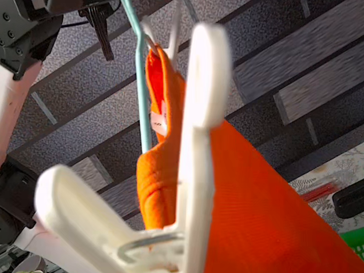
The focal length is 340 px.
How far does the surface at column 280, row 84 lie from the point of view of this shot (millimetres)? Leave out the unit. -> 761
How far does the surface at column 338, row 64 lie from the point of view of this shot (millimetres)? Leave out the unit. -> 762
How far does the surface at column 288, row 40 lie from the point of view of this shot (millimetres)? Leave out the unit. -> 730
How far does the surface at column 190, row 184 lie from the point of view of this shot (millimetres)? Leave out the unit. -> 80
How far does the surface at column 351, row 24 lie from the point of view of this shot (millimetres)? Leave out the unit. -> 737
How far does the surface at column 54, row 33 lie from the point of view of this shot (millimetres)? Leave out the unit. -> 316
